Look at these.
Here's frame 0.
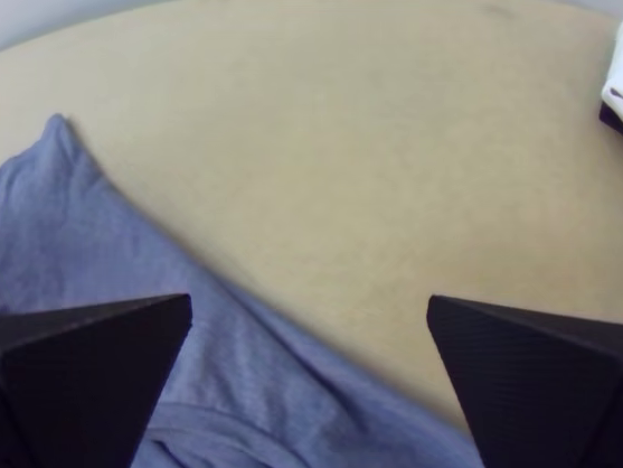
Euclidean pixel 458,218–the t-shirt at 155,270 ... 19.9 cm
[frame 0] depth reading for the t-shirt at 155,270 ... 23.5 cm
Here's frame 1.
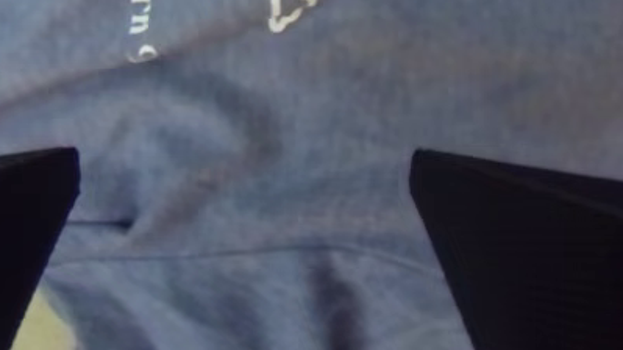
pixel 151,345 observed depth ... 20.1 cm
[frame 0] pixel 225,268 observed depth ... 24.3 cm
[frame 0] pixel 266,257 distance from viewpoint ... 24.3 cm
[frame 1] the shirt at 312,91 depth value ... 15.8 cm
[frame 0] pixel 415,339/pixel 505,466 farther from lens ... Pixel 415,339
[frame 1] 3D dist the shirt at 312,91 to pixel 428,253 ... 6.5 cm
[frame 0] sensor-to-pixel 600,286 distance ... 20.5 cm
